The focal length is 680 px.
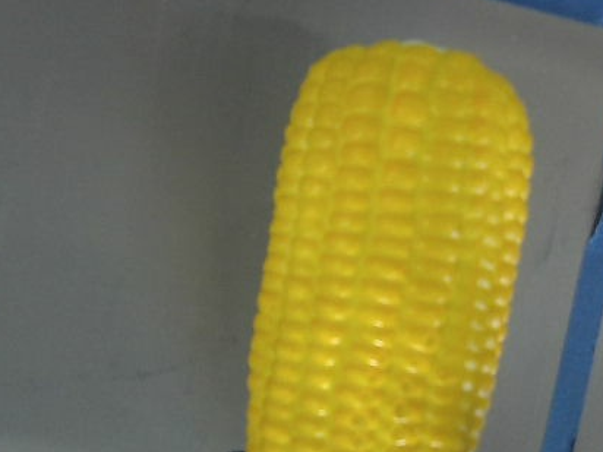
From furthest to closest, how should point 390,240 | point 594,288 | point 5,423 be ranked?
1. point 594,288
2. point 5,423
3. point 390,240

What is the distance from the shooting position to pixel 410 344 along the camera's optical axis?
125 millimetres

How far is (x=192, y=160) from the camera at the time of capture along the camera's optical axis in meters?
0.177

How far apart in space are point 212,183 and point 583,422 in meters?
0.126

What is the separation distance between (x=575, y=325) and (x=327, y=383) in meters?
0.101

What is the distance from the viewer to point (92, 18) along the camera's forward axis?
0.567ft

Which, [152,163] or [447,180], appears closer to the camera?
[447,180]

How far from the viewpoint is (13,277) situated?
0.172 m

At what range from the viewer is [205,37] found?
0.177 metres

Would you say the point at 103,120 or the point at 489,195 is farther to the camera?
the point at 103,120

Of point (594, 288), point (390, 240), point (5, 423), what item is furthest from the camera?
point (594, 288)

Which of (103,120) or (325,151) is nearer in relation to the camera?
(325,151)

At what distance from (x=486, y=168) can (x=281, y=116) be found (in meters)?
0.069

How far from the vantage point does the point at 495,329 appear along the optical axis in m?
0.131

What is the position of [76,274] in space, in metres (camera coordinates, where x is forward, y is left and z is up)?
(0.174, 0.058, -0.012)

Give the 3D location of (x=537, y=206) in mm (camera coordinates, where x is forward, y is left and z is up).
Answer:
(192, -67, 5)

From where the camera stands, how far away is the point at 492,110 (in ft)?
0.425

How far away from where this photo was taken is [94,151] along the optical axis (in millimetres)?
174

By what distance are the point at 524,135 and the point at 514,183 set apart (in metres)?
0.011

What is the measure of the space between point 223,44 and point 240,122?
20mm

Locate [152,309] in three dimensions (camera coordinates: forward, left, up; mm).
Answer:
(177, 39, -22)

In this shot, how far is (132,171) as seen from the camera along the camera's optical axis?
0.575 feet

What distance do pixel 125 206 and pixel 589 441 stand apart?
147mm
